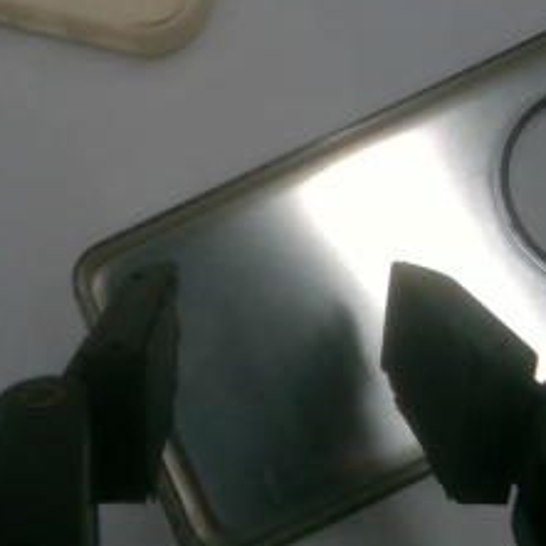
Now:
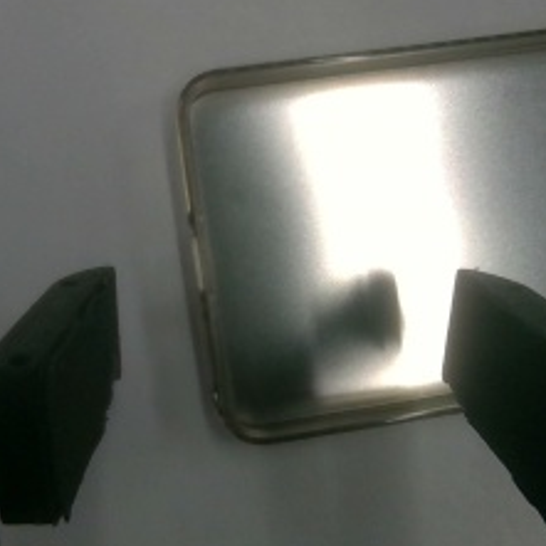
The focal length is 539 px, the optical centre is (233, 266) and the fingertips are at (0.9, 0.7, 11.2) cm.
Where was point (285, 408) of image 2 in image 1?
[258, 523]
